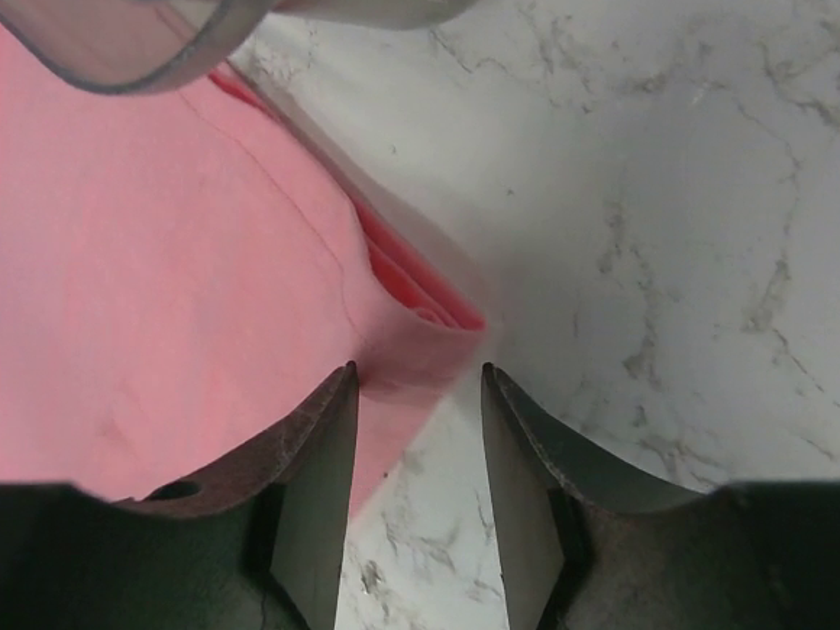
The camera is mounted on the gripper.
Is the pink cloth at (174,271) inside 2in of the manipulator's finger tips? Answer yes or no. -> no
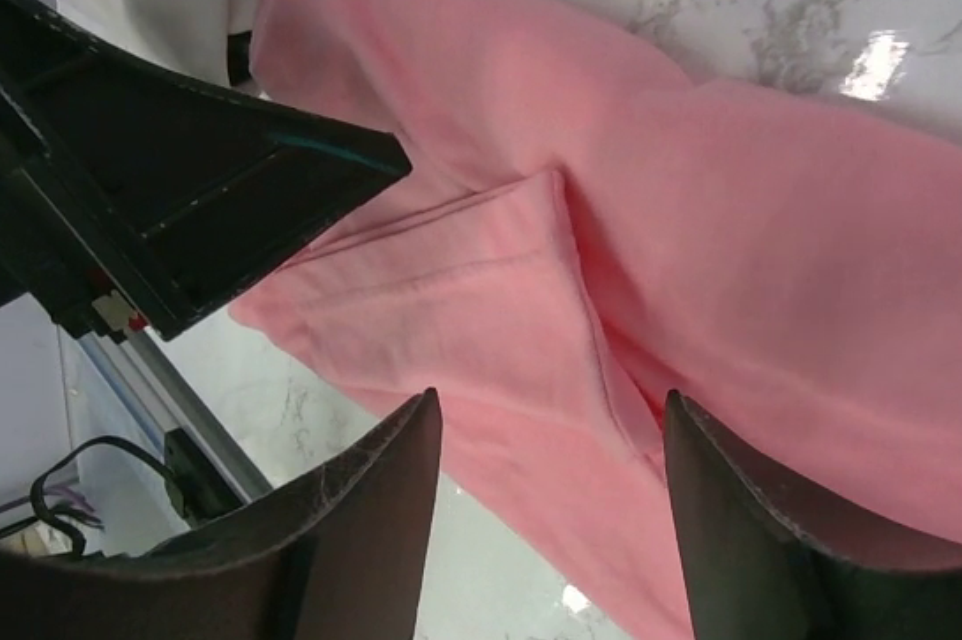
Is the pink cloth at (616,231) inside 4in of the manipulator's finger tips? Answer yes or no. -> yes
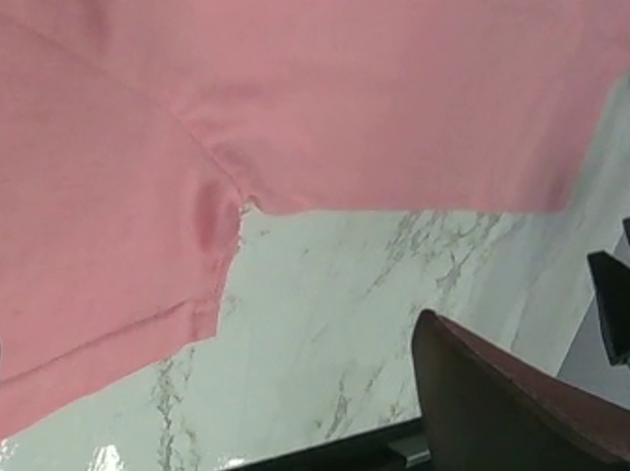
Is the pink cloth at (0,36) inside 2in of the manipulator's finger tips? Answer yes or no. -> no
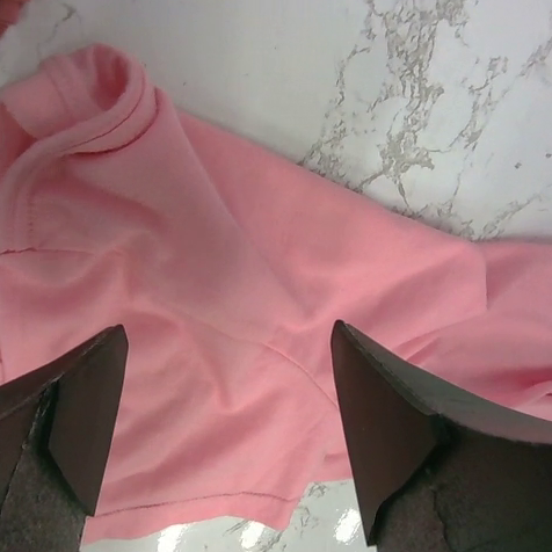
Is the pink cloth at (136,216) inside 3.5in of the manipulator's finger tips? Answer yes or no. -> yes
